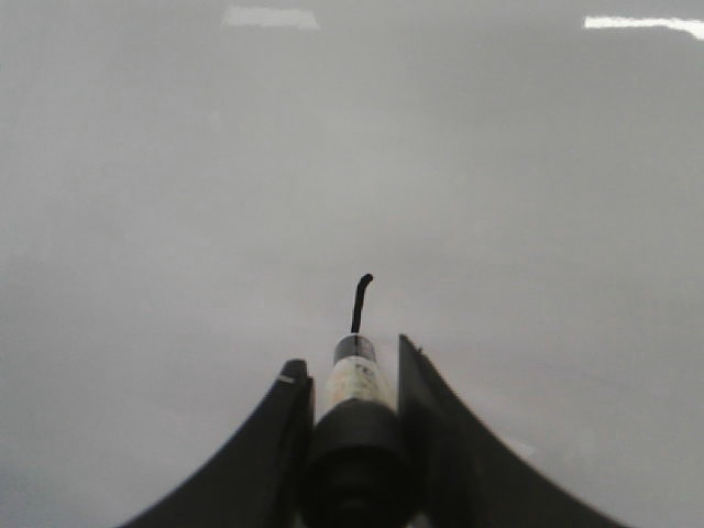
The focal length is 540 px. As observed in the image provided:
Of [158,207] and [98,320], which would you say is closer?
[158,207]

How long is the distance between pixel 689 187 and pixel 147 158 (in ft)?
0.667

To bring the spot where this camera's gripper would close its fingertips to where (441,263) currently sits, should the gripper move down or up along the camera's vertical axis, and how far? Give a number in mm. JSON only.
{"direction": "up", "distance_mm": 28}

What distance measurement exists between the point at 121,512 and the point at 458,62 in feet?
1.035

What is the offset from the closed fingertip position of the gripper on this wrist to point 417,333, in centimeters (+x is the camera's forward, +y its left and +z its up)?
(8.8, -2.3, 0.1)

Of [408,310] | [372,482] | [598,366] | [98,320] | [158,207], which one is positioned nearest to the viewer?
[372,482]

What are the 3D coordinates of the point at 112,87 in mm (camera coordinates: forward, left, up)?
(235, 101, 70)

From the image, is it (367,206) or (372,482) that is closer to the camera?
(372,482)

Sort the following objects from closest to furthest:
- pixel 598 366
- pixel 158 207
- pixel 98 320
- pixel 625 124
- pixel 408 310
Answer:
1. pixel 625 124
2. pixel 598 366
3. pixel 408 310
4. pixel 158 207
5. pixel 98 320

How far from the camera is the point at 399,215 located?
0.195m

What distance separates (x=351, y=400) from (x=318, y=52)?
0.448 feet

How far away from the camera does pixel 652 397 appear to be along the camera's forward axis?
0.175 meters

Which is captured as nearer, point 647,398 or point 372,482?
point 372,482

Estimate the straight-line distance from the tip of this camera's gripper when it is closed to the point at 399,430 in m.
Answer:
0.033

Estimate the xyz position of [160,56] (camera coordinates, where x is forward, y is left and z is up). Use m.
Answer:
(0.220, 0.076, 0.078)

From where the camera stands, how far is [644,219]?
0.162 metres

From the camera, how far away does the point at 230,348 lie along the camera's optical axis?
0.815 ft

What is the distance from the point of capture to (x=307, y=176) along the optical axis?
20.6cm

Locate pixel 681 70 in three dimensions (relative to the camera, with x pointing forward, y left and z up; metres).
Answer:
(0.148, -0.090, 0.049)

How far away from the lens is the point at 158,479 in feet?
0.988

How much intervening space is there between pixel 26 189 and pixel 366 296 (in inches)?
7.52

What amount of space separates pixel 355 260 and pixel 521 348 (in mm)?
67

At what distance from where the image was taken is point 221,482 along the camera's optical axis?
0.225ft

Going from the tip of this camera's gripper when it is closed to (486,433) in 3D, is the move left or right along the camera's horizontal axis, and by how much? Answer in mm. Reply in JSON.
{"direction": "right", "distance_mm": 18}

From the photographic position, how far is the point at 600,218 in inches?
6.57

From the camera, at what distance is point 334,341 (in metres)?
0.222

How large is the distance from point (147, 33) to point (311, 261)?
0.370ft
